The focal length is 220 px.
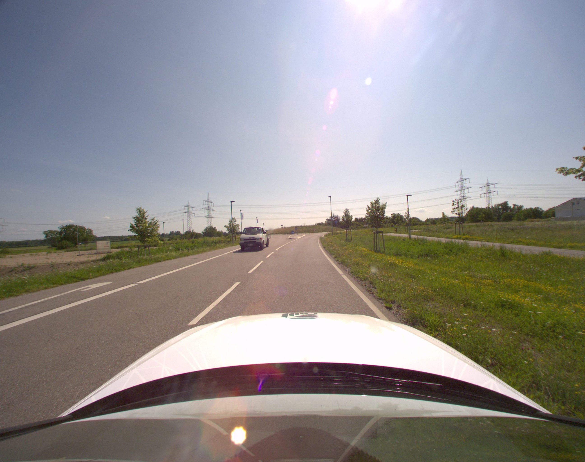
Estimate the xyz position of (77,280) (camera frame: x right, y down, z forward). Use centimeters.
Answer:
(-849, 196, 847)

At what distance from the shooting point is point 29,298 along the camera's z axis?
5764 millimetres

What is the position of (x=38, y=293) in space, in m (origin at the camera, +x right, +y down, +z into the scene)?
(-7.46, 1.83, 6.34)

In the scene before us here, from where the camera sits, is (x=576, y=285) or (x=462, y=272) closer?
(x=576, y=285)

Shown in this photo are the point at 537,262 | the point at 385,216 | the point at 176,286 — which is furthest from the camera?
the point at 385,216

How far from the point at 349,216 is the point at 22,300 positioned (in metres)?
29.2

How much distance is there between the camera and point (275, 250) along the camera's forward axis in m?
16.7

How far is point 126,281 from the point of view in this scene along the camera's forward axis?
726 cm

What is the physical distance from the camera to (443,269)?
30.1ft

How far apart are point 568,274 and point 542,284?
221 cm

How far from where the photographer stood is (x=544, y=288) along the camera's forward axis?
6.19 m

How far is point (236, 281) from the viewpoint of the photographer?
663cm

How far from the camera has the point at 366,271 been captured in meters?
7.14

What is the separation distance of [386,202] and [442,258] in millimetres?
5028

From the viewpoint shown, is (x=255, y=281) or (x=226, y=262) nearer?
(x=255, y=281)

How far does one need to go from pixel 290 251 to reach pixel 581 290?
41.6ft

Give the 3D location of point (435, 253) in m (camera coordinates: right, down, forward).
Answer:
(8.84, 1.52, 13.92)

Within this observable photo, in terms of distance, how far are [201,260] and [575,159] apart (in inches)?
527

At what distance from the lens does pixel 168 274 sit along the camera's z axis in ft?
27.4

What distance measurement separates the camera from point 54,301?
209 inches

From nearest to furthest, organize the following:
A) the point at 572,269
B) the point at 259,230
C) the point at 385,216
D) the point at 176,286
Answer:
the point at 176,286 < the point at 572,269 < the point at 385,216 < the point at 259,230

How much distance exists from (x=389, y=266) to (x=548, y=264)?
756 cm

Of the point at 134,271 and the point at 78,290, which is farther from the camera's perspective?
the point at 134,271
